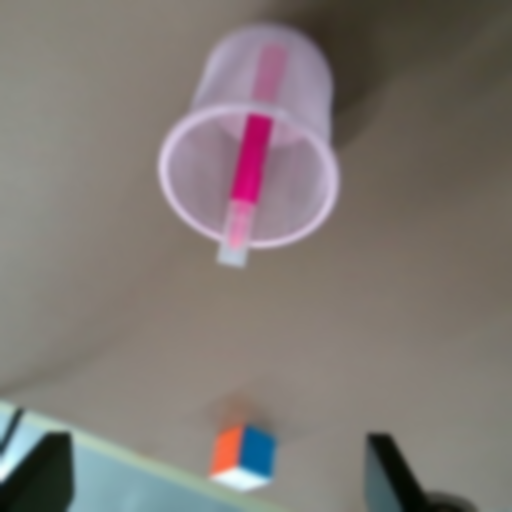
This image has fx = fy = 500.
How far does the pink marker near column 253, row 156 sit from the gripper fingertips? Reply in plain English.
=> 15.4 cm.
